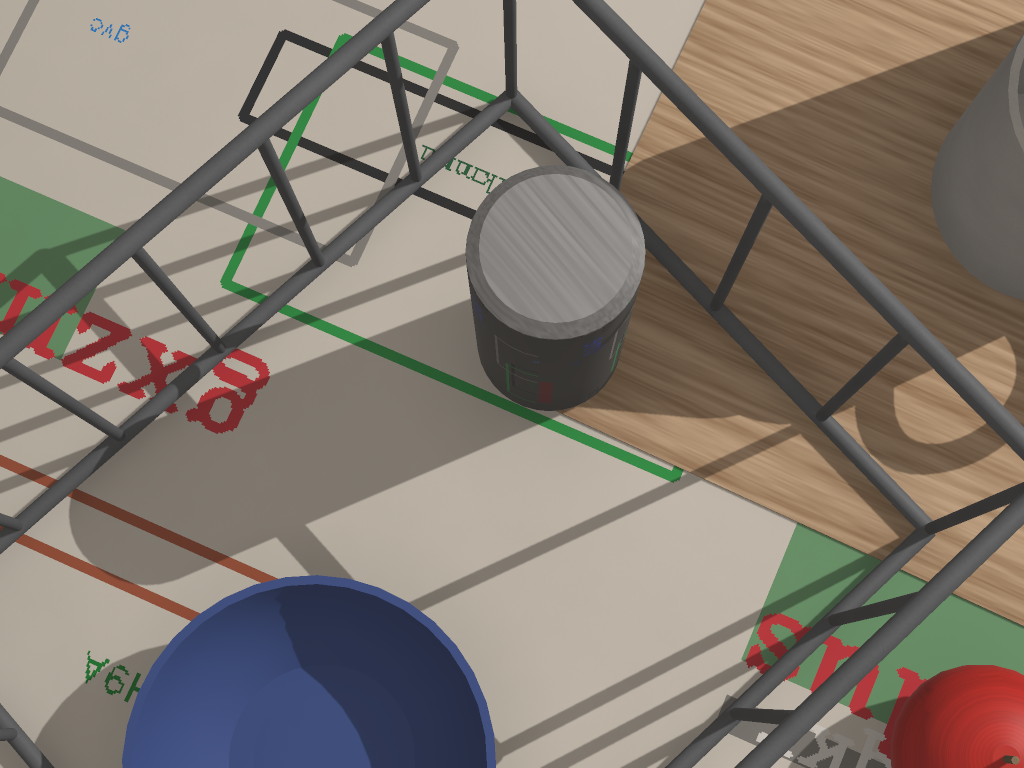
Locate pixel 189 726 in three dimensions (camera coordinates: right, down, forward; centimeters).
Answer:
(-11.2, 11.9, 58.5)

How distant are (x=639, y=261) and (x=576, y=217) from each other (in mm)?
23

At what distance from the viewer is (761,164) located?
0.48 metres

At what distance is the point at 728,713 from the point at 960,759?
0.276 ft

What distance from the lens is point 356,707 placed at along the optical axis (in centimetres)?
59.8

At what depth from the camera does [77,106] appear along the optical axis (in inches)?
25.40

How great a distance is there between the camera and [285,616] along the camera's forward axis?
0.59m

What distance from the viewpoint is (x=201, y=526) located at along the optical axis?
61.5 cm

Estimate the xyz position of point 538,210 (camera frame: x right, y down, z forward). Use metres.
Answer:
(0.008, -0.051, 0.496)

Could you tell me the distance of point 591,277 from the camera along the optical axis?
49.2 cm

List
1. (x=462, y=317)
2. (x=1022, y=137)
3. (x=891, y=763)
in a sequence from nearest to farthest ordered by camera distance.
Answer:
(x=1022, y=137), (x=891, y=763), (x=462, y=317)

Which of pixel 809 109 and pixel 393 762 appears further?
pixel 809 109

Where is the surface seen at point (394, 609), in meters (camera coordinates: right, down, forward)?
(-0.040, 0.076, 0.572)

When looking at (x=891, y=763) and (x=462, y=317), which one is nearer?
(x=891, y=763)

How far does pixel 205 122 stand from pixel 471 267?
192 mm

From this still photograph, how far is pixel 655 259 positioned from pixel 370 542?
0.15 metres

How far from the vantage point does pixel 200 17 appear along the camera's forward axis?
65.1cm

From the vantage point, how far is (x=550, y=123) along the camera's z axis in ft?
2.11

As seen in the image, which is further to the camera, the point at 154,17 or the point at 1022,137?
the point at 154,17

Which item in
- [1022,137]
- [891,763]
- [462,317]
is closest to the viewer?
[1022,137]

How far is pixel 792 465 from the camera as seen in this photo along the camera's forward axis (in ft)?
2.02

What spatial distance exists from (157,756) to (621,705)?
0.533ft

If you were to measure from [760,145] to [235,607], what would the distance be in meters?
0.26
